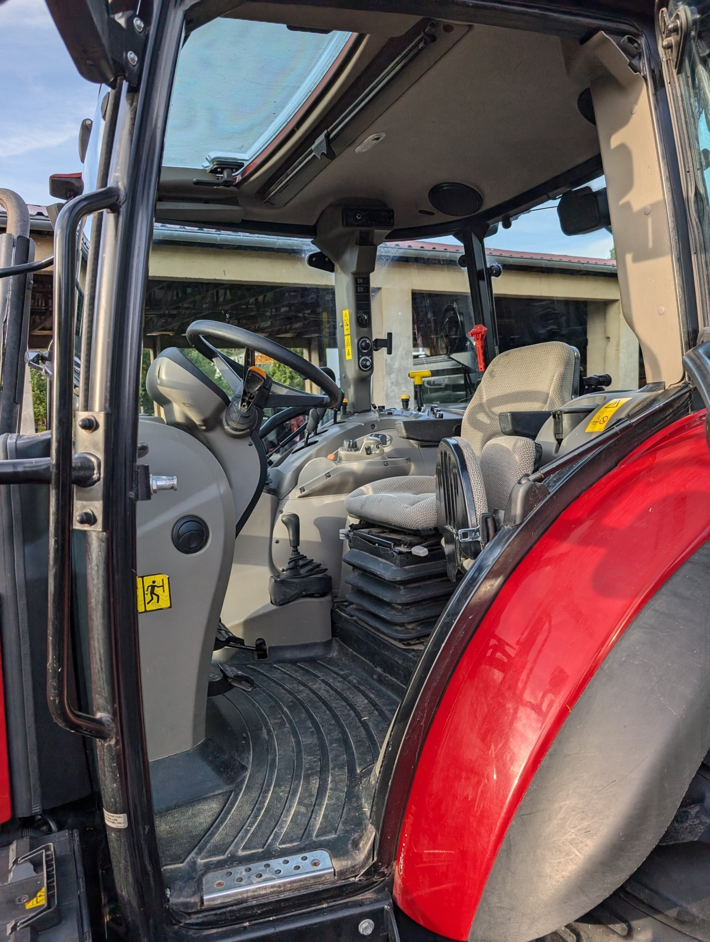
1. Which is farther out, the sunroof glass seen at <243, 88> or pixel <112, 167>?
The sunroof glass seen at <243, 88>.
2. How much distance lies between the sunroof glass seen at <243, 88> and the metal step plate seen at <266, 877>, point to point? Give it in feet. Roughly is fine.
7 feet.
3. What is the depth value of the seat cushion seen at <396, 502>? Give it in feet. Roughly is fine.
10 feet.
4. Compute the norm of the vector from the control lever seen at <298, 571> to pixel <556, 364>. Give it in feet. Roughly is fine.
4 feet.
